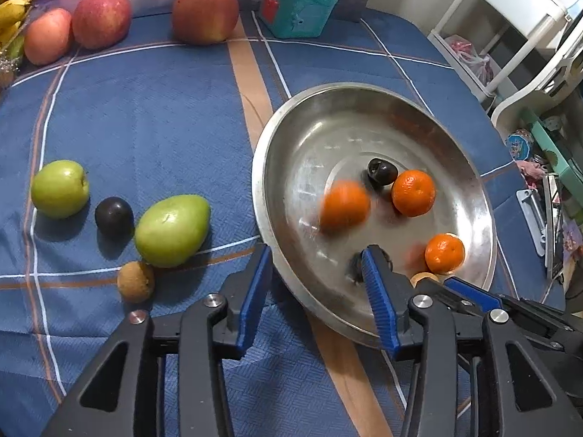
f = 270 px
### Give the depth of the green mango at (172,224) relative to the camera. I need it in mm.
about 128 mm

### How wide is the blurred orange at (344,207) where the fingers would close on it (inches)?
about 1.3 in

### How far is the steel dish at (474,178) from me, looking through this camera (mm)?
about 243 mm

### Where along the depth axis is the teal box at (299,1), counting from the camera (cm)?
about 24.8 cm

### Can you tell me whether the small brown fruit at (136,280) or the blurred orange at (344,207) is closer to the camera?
the small brown fruit

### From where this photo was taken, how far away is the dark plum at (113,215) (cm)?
about 12.7 cm

